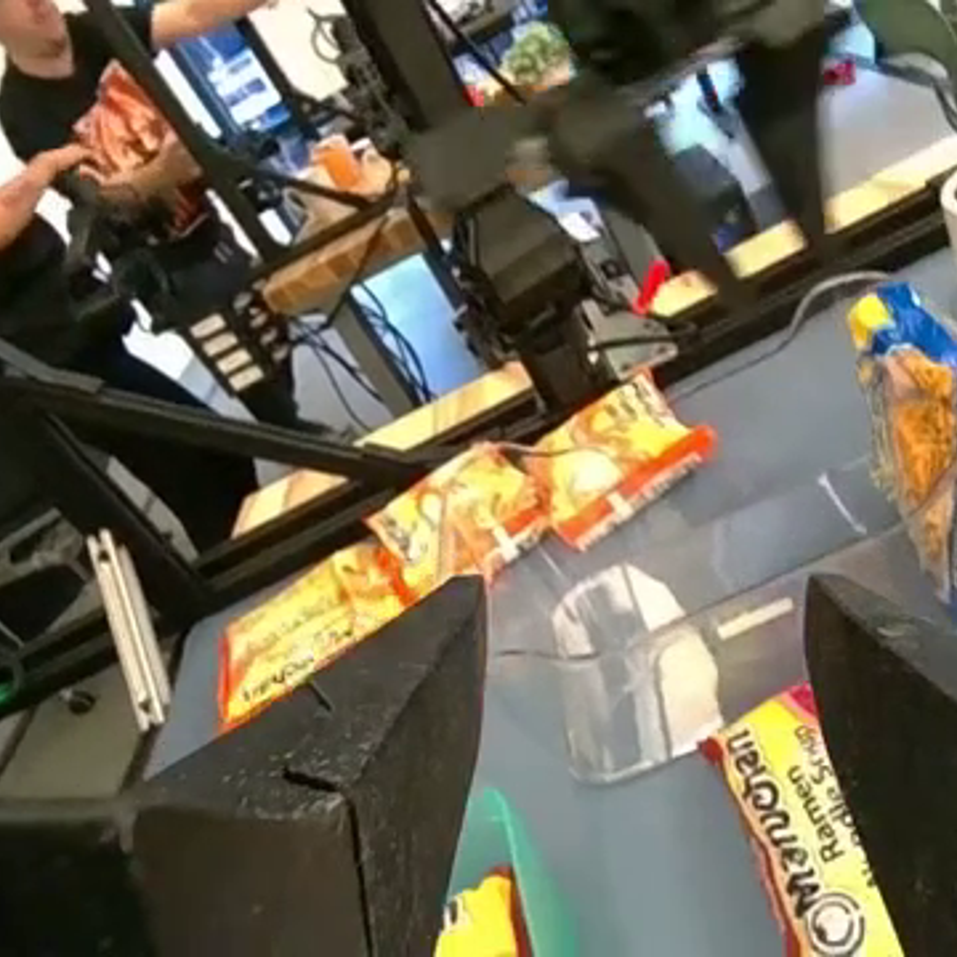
If someone denied that the blue Maruchan noodle packet at (937,381) is nearer the camera than the orange packet at (623,450), would they be right or wrong?
Answer: Wrong
Imagine walking toward the camera from a point far beyond both objects along its line of sight. Which would you reach first, the blue Maruchan noodle packet at (937,381) or the orange packet at (623,450)?
Answer: The orange packet
If this photo were printed on thin paper and held up to a light, would the blue Maruchan noodle packet at (937,381) look to the left or right of the orange packet at (623,450) when seen from the back?
Answer: Left
From the camera's view, to catch the blue Maruchan noodle packet at (937,381) before it topples sideways into the orange packet at (623,450), put the support on its right or left side?
Answer: Left
